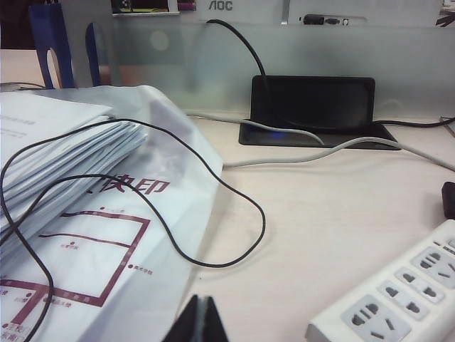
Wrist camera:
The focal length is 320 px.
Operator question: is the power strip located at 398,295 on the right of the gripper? yep
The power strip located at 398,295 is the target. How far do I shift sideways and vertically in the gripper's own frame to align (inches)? right: 5.1 / down: 4.5
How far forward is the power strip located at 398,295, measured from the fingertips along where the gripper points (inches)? 4.0
